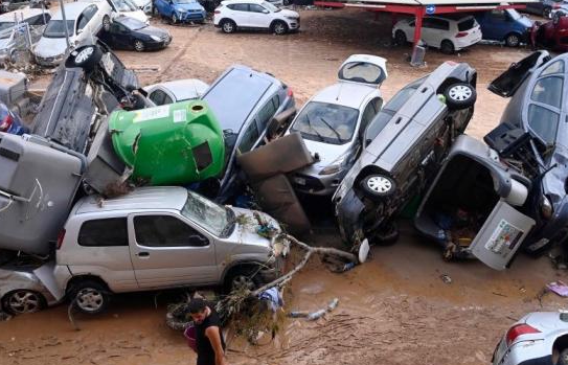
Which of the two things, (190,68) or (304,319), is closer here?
(304,319)

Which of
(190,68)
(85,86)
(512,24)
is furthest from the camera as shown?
(512,24)

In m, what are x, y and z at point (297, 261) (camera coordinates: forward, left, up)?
(7.82, -0.19, -1.15)

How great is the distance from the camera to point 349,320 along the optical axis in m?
6.63

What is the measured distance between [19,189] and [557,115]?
8.06 metres

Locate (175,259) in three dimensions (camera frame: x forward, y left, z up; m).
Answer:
(6.58, 1.33, -0.95)

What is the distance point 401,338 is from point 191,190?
3349mm

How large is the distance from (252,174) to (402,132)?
7.58 ft

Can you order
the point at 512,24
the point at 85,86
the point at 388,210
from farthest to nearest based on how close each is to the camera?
the point at 512,24
the point at 85,86
the point at 388,210

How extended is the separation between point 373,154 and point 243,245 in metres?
2.42

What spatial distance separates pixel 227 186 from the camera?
8468 mm

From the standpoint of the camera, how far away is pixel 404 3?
18.5m

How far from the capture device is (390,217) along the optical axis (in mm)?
8060

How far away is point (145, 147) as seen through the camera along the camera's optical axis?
723 cm

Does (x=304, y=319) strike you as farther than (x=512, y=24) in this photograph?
No

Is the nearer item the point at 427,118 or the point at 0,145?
the point at 0,145

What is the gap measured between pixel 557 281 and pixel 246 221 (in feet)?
14.5

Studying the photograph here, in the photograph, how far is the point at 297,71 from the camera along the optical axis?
17.2 metres

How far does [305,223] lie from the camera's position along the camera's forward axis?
814 centimetres

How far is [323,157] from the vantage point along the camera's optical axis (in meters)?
8.84

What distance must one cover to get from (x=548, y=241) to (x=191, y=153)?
5056 mm

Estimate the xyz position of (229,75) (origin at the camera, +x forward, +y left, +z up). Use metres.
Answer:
(10.44, 1.06, 2.07)

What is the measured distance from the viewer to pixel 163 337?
21.2 ft
